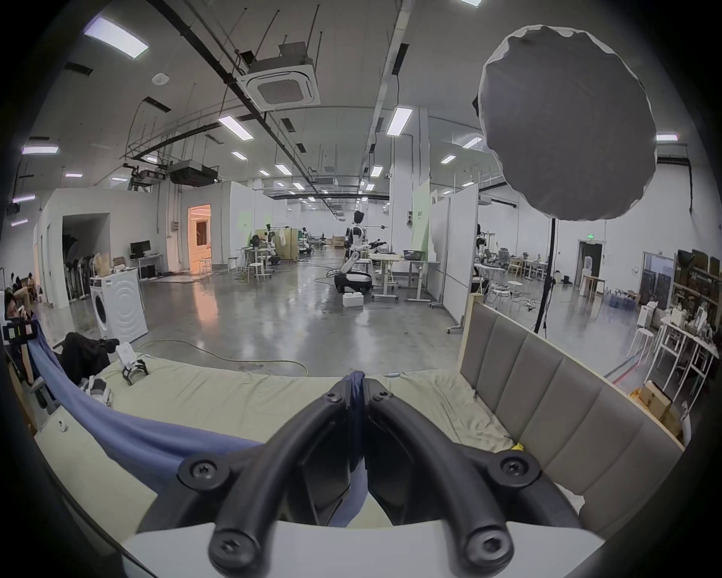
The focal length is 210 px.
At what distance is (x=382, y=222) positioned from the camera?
21.928 feet

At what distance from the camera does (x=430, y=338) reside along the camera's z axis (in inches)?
92.24

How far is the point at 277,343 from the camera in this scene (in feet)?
7.001

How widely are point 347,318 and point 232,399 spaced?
7.295 ft

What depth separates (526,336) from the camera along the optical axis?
1.786 feet

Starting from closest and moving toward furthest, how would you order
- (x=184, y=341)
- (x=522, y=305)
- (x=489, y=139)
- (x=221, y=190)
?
(x=489, y=139) < (x=184, y=341) < (x=522, y=305) < (x=221, y=190)

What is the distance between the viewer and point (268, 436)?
55.9cm

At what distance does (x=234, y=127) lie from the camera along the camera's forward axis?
9.732 feet

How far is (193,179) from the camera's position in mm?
4759

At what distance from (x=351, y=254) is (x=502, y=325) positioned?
346.7 centimetres

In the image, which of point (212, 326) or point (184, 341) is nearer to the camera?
point (184, 341)

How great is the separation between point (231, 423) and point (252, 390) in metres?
0.201

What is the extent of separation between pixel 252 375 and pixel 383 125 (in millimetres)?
6794

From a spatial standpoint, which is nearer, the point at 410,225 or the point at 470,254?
the point at 470,254

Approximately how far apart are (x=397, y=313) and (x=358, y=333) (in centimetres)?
90.2

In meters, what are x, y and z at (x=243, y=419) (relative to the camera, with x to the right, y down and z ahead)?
(-0.426, 0.471, 0.606)

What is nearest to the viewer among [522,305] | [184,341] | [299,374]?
[299,374]

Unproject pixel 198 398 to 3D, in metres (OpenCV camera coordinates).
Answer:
(-0.678, 0.454, 0.644)

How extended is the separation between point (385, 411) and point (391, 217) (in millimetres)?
5801

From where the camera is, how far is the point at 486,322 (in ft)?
2.485

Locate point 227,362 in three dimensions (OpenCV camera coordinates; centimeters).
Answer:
(-123.7, 68.0, 166.1)

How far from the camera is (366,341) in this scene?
7.513 ft

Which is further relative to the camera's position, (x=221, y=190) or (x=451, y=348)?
(x=221, y=190)
